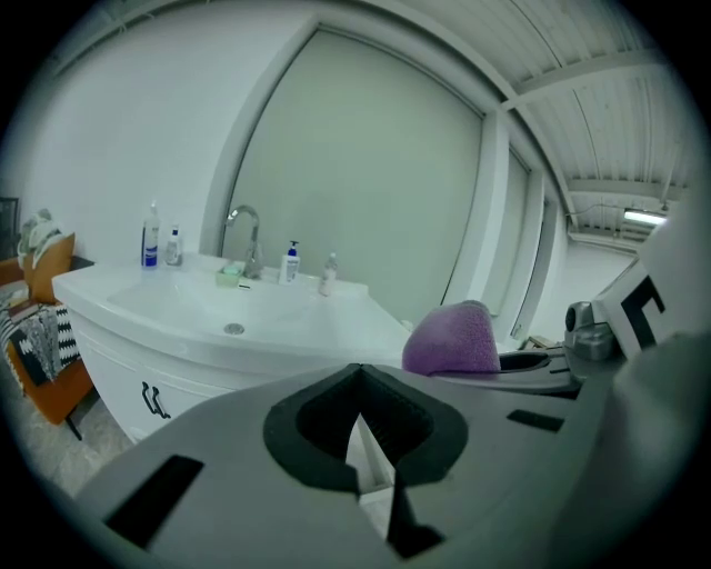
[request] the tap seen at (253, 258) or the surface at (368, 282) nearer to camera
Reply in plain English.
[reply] Of the tap seen at (253, 258) and the surface at (368, 282), the one in front from the camera's view is the tap seen at (253, 258).
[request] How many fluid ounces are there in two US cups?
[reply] There are 16 US fluid ounces in two US cups.
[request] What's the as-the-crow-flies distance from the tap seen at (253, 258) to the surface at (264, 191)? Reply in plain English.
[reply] Between the tap seen at (253, 258) and the surface at (264, 191), the distance is 15.9in.
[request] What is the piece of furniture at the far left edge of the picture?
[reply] It is an orange chair with some cloths draped over it.
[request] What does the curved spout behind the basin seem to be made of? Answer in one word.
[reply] Metal
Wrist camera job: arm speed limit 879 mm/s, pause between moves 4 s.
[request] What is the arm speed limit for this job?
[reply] 879 mm/s
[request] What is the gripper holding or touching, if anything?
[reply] The gripper doesn't appear to be holding any object, though a purple item sits just beyond it.
